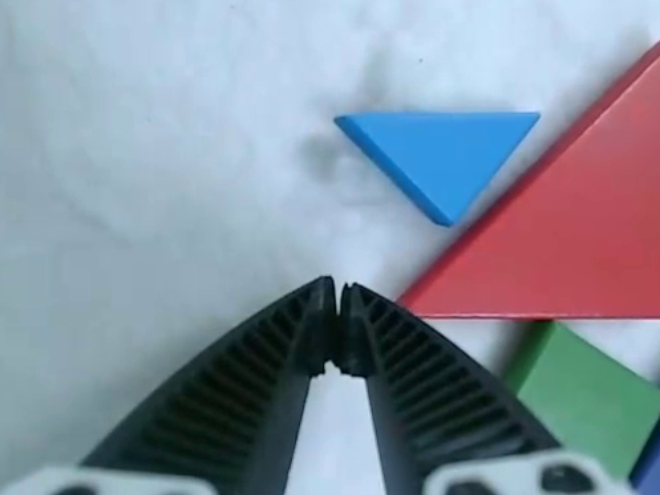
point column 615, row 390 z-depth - 5.4 inches
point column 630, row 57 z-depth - 5.6 inches
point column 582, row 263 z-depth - 5.4 inches
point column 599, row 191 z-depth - 5.3 inches
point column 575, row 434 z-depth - 5.4 inches
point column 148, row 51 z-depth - 5.1 inches
